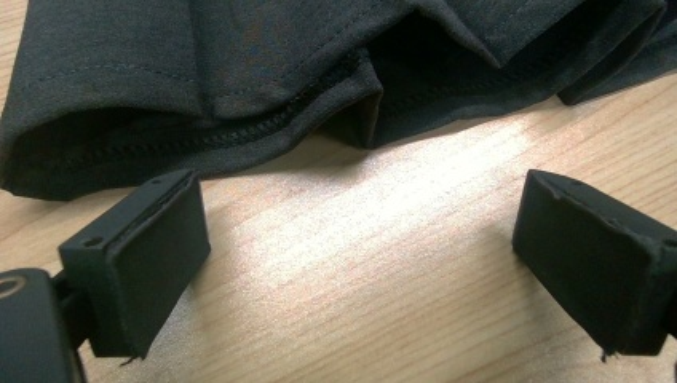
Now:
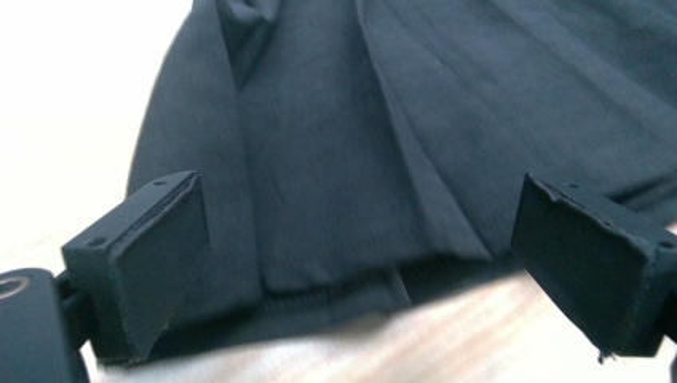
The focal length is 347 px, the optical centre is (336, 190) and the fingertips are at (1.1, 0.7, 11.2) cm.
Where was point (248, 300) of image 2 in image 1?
[192, 130]
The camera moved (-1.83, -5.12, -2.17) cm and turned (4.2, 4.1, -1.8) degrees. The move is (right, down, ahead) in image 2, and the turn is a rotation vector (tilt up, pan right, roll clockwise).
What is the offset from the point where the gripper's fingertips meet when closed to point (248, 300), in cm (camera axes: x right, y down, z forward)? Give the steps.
In image 1: (192, 130)
Lens distortion: small
Without the rotation = (192, 130) rotated by (-4.2, -4.1, 1.8) degrees = (165, 149)
Parallax in y = 149 - 300 = -151 px
Pixels from centre = 149 - 190 = -41 px
Depth = (focal length * move down - pixels from centre * move ahead) / parallax = (347 * (-5.12) - (-41) * (-2.17)) / (-151) = (-1776.64 - 88.97) / (-151) = -1865.61 / (-151) = 12.4 cm
Right of the camera = (x - centre x) * depth / focal length = (248 - 336) * 12.4 / 347 = -3.1 cm
Down from the camera = (y - centre y) * depth / focal length = (300 - 190) * 12.4 / 347 = 3.9 cm
From the fingertips = (right, down, depth) - fingertips = (-3.1, 3.9, 12.4) - (1.1, 0.7, 11.2) = (-4.2, 3.2, 1.2) cm
If I closed now, would that point be between the fingertips? no
